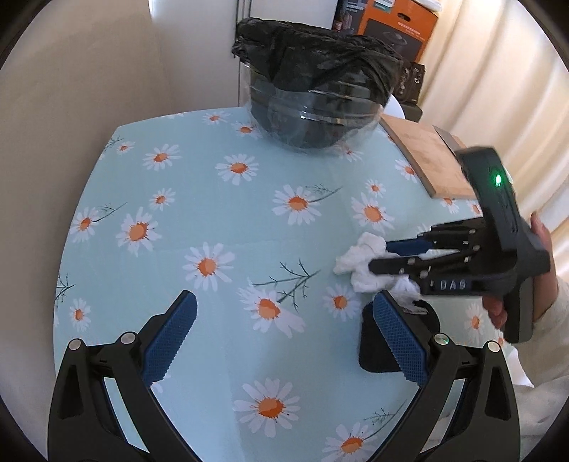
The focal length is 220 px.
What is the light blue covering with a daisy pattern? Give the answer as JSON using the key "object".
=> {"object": "tablecloth"}
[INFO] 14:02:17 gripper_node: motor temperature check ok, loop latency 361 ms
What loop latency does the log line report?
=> The log line reports a loop latency of 361 ms.
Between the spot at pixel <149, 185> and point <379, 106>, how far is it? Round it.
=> Estimated: 34 centimeters.
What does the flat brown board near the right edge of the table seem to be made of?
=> The flat brown board seems to be made of wood.
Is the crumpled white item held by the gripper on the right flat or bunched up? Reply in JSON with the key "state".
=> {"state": "bunched up"}
